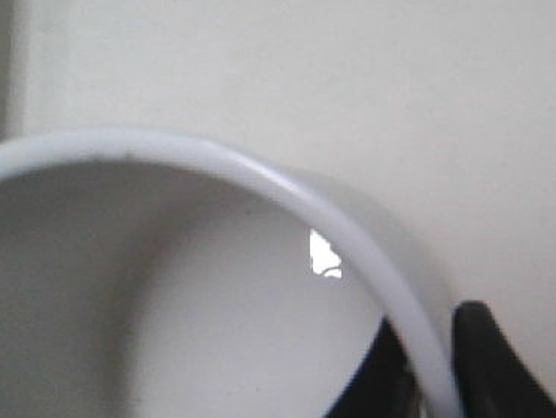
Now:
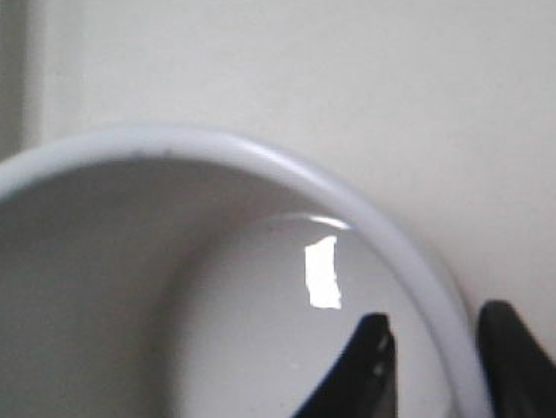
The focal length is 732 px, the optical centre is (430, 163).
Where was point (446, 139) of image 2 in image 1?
[407, 111]
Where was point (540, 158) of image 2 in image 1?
[490, 132]
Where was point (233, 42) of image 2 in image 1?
[212, 12]
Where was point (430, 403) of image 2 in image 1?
hidden
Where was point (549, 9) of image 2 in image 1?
out of view
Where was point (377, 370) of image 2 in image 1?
on the gripper
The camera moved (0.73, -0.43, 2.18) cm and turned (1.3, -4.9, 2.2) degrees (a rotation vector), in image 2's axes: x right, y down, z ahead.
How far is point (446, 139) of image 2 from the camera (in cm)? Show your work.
Same point in image 1: (407, 111)
Lens distortion: small
Without the rotation = (407, 111) rotated by (-1.3, 4.9, -2.2) degrees = (468, 127)
Parallax in x = 468 - 446 = 22 px
Pixels from centre = 468 - 430 = 38 px
Depth = (focal length * move right - pixels from centre * move ahead) / parallax = (732 * 0.73 - 38 * 2.18) / 22 = (534.36 - 82.84) / 22 = 451.52 / 22 = 20.5 cm
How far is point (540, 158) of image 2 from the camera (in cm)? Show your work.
Same point in image 1: (490, 132)
Lens distortion: small
Without the rotation = (490, 132) rotated by (-1.3, 4.9, -2.2) degrees = (553, 145)
Parallax in x = 553 - 540 = 13 px
Pixels from centre = 553 - 430 = 123 px
Depth = (focal length * move right - pixels from centre * move ahead) / parallax = (732 * 0.73 - 123 * 2.18) / 13 = (534.36 - 268.14) / 13 = 266.22 / 13 = 20.5 cm
